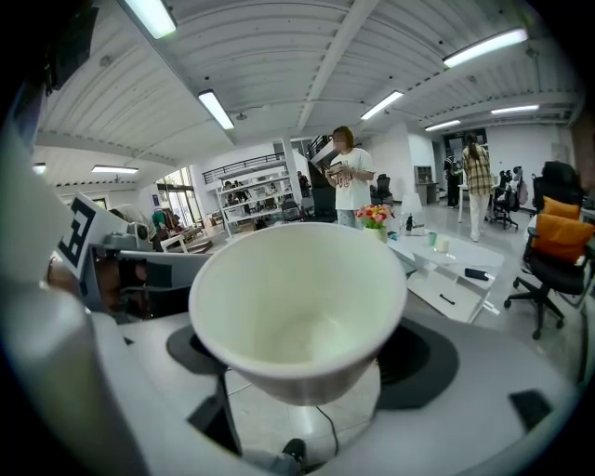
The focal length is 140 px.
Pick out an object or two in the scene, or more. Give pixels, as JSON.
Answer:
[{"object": "cup", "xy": [298, 298]}]

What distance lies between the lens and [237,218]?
3386 mm

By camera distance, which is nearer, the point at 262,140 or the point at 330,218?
the point at 330,218

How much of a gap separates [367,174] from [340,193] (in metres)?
0.337

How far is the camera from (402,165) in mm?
3765

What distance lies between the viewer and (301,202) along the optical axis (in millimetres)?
3395

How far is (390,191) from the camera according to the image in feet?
13.858

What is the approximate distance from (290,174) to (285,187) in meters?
0.389

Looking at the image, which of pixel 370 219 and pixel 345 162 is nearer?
pixel 370 219

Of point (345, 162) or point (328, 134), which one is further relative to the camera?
point (328, 134)

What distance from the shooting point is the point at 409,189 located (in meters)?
3.822

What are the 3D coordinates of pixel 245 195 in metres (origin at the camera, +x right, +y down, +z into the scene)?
(-1.456, -1.073, 3.419)

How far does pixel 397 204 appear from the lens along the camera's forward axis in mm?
4405

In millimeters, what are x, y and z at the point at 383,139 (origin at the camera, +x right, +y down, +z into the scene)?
(2881, -3456, 4005)

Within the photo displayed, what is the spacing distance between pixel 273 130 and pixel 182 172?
3.978 metres

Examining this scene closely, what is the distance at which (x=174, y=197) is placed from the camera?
163.54 inches

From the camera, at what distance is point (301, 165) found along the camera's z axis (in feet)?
17.785

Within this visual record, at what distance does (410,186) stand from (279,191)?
415.6cm
